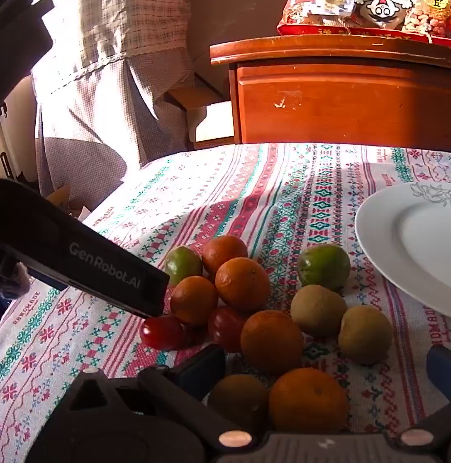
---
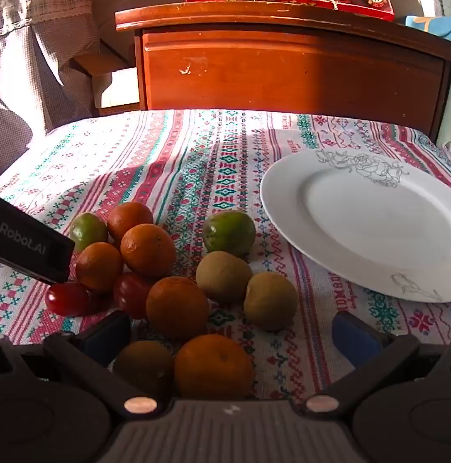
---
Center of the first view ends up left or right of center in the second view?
Left
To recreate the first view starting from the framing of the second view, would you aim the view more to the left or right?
Left
